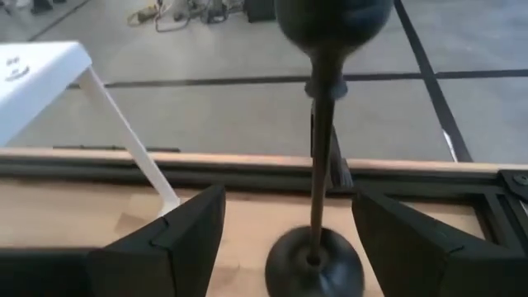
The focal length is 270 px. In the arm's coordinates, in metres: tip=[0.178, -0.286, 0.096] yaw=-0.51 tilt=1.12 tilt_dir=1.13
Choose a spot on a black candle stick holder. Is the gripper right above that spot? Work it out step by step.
Black candle stick holder: at (318, 165)
Going straight down, the gripper lands at: (301, 273)
Error right in the picture ≈ 0.010 m
Error up in the picture ≈ 0.000 m
Picture right, in the arm's axes = (cos(yaw), sin(yaw)) = (cos(-0.51), sin(-0.51)) = (0.873, -0.488)
Picture up, in the arm's axes = (-sin(yaw), cos(yaw)) = (0.488, 0.873)
Move = error right × picture right + error up × picture up = 0.010 × (0.873, -0.488) + 0.000 × (0.488, 0.873) = (0.009, -0.005) m
Goal = tip + move = (0.178, -0.286) + (0.009, -0.005) = (0.187, -0.291) m
Length of the move = √(0.009² + (-0.005)²) = 0.010 m
Lined up (within 0.02 m)? 0.010 < 0.02, so yes
